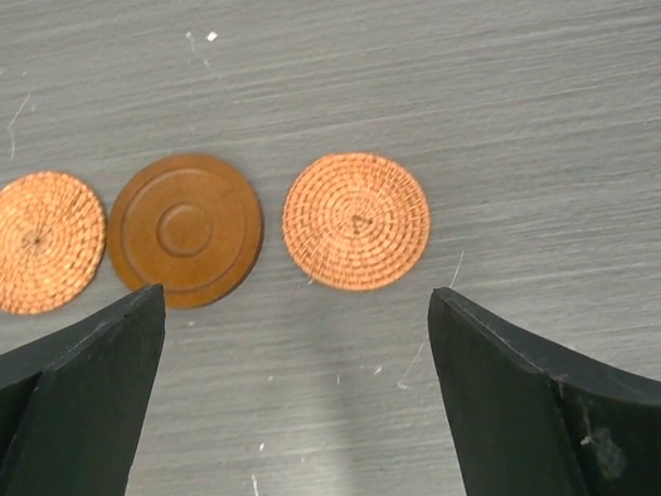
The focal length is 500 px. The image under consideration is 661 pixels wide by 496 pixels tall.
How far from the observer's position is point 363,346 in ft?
1.044

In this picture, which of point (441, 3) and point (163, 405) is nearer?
point (163, 405)

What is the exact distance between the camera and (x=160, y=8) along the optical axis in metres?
0.392

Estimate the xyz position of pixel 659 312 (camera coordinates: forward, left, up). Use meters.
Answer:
(0.313, -0.201, -0.040)

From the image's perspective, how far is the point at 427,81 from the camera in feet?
1.185

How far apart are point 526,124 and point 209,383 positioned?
278 millimetres

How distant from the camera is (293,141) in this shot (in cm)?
35.6

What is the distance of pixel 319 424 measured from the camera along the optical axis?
1.011ft

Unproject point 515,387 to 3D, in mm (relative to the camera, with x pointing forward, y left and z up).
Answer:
(91, -33, -25)

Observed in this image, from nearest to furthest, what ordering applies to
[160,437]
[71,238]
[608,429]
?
[608,429], [160,437], [71,238]

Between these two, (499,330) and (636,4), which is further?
(636,4)

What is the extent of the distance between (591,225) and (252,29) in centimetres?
28.4

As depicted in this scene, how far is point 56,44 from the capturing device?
0.389 metres

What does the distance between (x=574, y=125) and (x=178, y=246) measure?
285mm

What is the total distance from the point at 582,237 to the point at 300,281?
0.185 metres

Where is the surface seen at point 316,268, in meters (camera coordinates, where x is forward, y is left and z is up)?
(0.327, 0.009, -0.014)

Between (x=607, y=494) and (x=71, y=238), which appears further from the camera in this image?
(x=71, y=238)

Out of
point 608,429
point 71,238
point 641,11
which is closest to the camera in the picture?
point 608,429

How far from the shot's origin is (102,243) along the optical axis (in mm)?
340

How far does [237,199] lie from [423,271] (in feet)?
0.439

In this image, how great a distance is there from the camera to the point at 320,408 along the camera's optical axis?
1.018ft

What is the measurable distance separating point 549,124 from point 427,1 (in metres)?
0.132

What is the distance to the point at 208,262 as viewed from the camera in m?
0.328
